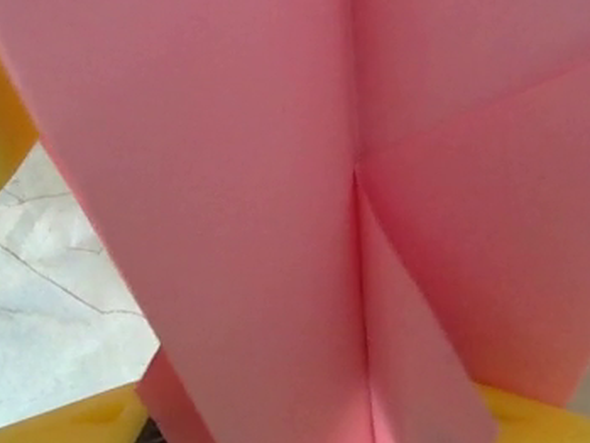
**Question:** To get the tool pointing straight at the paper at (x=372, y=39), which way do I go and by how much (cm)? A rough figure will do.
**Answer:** Right: 1 centimetre, then up: 5 centimetres

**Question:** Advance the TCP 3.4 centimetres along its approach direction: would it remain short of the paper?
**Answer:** No

